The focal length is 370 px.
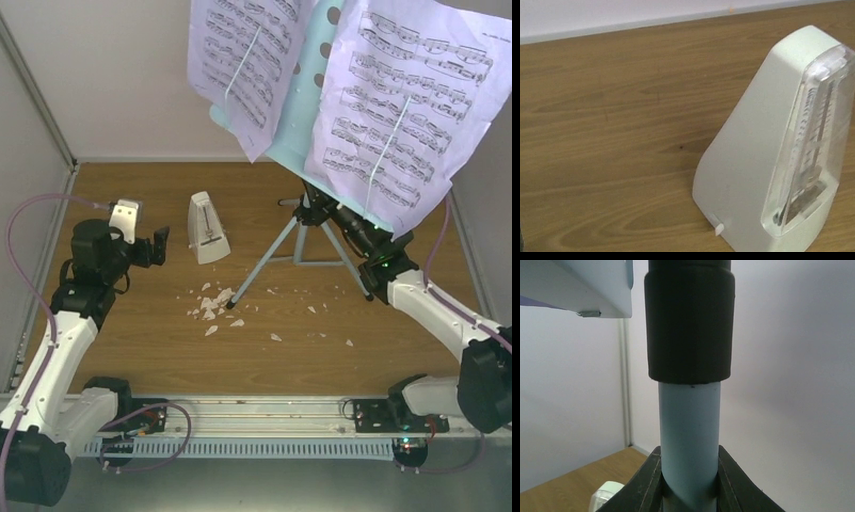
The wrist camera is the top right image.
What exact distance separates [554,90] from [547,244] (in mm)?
190

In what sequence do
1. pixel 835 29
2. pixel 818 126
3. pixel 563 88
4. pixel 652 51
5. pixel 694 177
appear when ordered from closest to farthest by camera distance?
pixel 818 126
pixel 694 177
pixel 563 88
pixel 652 51
pixel 835 29

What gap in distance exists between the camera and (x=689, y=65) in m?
0.48

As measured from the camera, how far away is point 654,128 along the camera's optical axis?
0.42 metres

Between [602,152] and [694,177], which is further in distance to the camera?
[602,152]

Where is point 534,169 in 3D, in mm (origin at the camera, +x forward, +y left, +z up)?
(381, 155, -44)

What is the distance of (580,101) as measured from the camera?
43.9 cm

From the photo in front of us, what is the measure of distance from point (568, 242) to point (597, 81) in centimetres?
20.2

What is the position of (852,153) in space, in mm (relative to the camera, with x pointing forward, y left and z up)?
(402, -179, -30)

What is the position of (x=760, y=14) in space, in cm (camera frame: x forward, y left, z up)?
(55.5, -11.0, 16.8)

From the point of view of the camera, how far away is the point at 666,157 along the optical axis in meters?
0.39

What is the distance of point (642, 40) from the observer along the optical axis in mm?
511

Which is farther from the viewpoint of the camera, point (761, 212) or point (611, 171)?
point (611, 171)

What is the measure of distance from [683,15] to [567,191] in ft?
1.05

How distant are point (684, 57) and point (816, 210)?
0.27m

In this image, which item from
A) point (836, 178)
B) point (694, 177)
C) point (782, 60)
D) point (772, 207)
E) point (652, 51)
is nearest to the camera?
point (782, 60)

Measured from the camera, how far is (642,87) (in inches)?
17.96

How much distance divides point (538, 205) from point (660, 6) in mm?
335

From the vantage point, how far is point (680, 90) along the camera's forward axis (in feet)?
1.49

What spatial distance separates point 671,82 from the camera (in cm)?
46.2

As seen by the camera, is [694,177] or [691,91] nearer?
[694,177]

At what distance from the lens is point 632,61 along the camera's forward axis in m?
0.48
